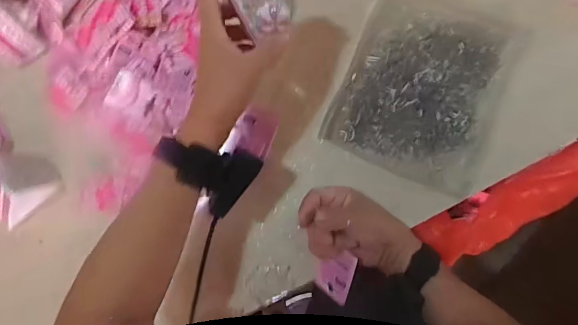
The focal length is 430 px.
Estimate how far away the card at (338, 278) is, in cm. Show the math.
Edge pixels: (348, 251), (334, 301)
True size ≈ 5.9 cm
Apparent size = √((348 - 334)² + (301 - 251)²) = 52 px
Depth = focal length × true size / apparent size = 430 × 5.9 / 52 = 48.8 cm
